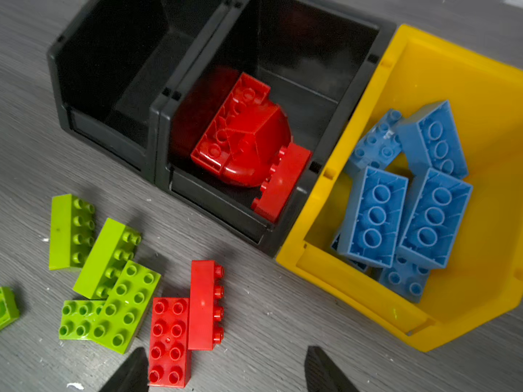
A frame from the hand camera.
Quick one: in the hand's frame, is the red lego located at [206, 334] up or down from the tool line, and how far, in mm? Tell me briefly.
It's 71 mm down.
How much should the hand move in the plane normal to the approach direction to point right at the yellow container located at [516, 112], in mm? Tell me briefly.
It's 203 mm right and 73 mm up.
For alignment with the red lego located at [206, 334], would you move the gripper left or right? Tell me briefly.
Hmm, left.
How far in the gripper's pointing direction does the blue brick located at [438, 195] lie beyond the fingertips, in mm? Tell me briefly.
110 mm from the fingertips.
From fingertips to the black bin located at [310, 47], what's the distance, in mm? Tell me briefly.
I'd put it at 241 mm.
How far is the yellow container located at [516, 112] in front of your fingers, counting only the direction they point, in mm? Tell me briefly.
About 120 mm along the axis.
